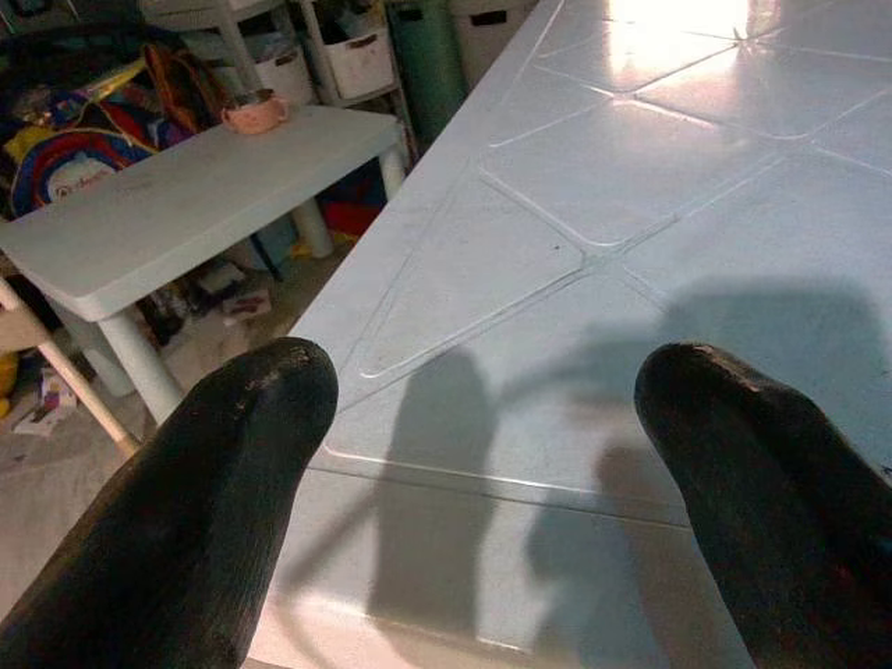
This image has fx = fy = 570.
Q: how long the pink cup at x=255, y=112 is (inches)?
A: 5.2 inches
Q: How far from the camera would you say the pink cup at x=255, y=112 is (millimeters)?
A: 1099 millimeters
